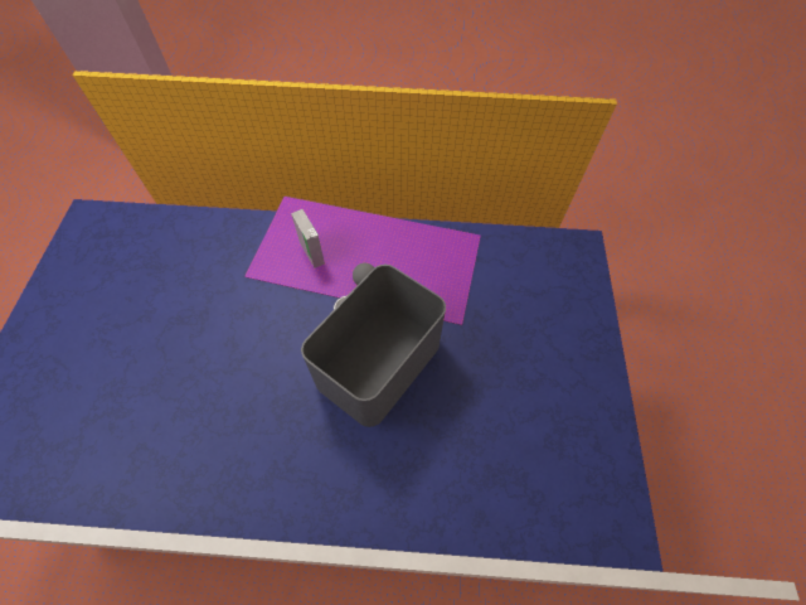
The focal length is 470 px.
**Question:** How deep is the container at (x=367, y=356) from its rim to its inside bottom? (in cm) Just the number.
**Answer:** 17.8

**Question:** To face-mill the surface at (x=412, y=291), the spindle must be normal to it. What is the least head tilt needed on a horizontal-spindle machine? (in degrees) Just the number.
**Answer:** 0

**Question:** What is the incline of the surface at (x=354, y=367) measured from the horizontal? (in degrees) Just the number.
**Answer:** 0

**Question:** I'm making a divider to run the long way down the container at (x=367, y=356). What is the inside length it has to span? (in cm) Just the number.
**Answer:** 27.0

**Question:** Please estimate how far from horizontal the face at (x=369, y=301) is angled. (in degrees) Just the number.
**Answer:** 90

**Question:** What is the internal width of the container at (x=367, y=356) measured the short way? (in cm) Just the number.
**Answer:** 17.9

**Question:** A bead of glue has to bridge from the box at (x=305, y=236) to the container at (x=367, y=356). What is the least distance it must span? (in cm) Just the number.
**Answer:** 19.6

